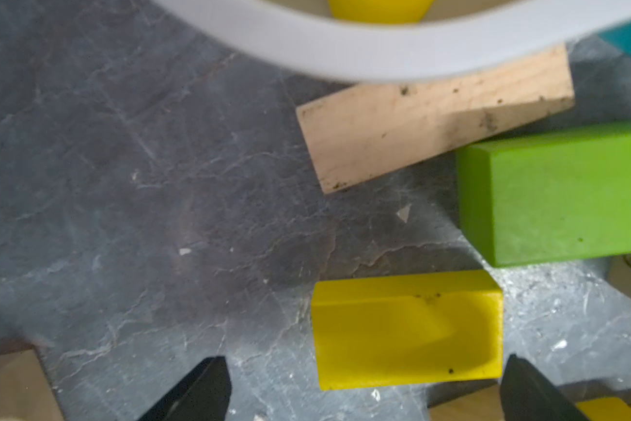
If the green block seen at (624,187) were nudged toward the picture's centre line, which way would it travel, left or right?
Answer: left
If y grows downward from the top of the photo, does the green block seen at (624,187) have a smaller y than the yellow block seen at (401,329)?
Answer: yes
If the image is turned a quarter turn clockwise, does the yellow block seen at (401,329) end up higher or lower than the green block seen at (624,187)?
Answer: higher
